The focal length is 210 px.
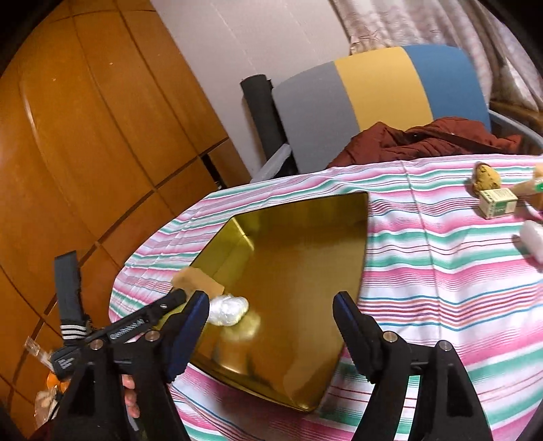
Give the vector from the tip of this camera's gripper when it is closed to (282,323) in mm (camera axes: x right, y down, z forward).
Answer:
(13, 65, 101)

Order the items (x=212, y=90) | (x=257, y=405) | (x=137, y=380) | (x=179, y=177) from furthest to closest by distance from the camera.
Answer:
(x=212, y=90), (x=179, y=177), (x=257, y=405), (x=137, y=380)

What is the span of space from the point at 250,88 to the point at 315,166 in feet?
1.988

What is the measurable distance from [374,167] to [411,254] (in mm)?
268

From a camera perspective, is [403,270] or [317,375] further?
[403,270]

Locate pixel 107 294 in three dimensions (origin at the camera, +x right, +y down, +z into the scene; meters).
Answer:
(-0.625, 0.219, 0.601)

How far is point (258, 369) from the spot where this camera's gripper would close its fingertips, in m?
0.124

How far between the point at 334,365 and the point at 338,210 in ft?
0.723

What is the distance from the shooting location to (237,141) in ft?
4.583

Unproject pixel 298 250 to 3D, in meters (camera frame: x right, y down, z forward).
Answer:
(0.043, 0.020, 0.319)

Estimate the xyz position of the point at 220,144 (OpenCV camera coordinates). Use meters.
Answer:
(-0.337, -0.626, 1.280)

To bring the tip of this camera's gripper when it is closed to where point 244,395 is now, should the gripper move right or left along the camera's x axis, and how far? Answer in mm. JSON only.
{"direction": "left", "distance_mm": 27}

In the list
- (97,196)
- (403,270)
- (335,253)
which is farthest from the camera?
(97,196)

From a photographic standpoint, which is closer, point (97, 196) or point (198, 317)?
point (198, 317)

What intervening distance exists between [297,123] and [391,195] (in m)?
0.802

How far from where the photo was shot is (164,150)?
0.899m

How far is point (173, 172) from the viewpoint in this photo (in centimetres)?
95.3

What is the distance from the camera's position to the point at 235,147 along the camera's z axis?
1424mm

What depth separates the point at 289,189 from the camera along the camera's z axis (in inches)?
20.29

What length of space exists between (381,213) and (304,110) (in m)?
0.834

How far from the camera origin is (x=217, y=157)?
123.6 cm

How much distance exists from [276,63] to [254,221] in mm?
1127

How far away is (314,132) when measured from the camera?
0.912 meters

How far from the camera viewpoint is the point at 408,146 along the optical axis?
436mm

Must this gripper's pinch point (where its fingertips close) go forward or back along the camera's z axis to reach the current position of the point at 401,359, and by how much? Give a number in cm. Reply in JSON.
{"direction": "back", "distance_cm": 7.1}

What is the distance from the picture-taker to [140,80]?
0.717 meters

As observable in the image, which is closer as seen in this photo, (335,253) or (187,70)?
(335,253)
